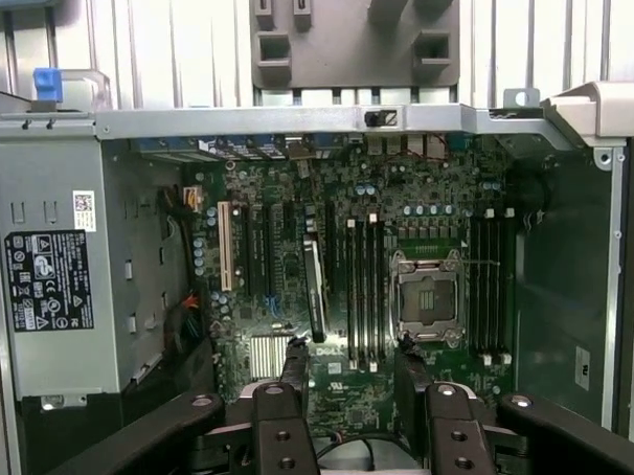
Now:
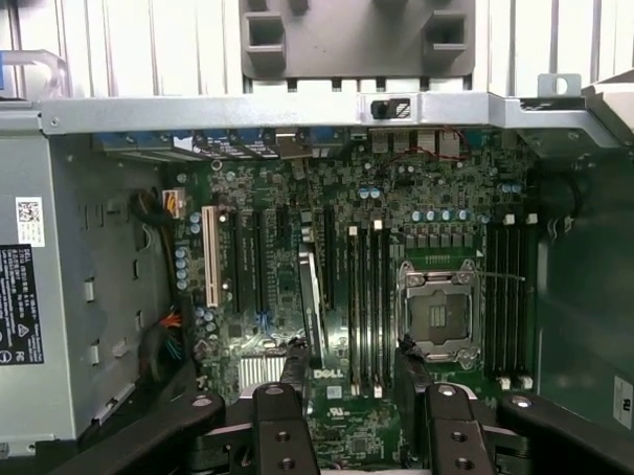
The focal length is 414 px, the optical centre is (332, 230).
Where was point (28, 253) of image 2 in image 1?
[82, 237]
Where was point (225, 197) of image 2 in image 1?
[238, 193]
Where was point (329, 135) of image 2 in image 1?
[329, 140]
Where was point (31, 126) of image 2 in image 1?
[87, 132]
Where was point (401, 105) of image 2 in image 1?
[389, 115]
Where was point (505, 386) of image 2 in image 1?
[487, 362]
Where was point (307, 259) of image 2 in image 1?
[310, 247]
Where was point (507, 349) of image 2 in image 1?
[489, 330]
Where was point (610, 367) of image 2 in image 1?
[574, 340]
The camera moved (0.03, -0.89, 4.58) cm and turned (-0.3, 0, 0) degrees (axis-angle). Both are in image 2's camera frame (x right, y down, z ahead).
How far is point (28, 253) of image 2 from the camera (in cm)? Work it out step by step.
Match in image 1: (82, 237)
Lens distortion: small
Corrected for the turn = (82, 237) rotated by (0.3, 0, 0) degrees = (82, 235)
Disparity in x = 82 - 28 = 54 px
Pixels from centre = 82 - 332 = -250 px
Depth = (focal length * move right - pixels from centre * move ahead) / disparity = (414 * 0.03 - (-250) * 4.58) / 54 = (12.42 - (-1145)) / 54 = 1157.42 / 54 = 21.4 cm
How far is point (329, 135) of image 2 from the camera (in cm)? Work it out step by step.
Match in image 1: (329, 140)
Lens distortion: small
Corrected for the turn = (329, 140) rotated by (0.3, 0, 0) degrees = (329, 138)
Disparity in y = 138 - 135 = 3 px, too small to triangulate
Estimated depth ≈ 24.5 cm
